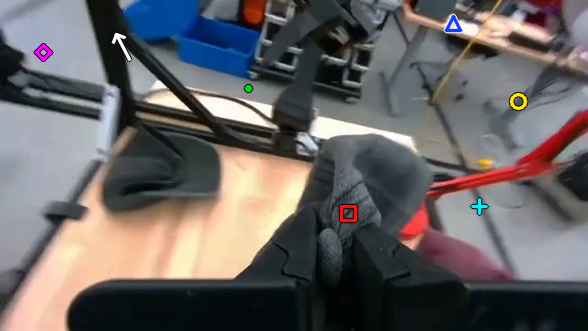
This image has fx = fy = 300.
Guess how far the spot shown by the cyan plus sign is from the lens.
Approx. 2.0 m
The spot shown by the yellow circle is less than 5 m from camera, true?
Yes
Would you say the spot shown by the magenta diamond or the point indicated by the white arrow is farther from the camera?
The spot shown by the magenta diamond
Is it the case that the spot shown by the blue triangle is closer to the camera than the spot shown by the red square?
No
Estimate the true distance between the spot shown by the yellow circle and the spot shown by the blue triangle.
Approx. 1.1 m
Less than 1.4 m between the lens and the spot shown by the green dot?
No
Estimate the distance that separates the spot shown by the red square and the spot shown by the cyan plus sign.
Approx. 2.3 m
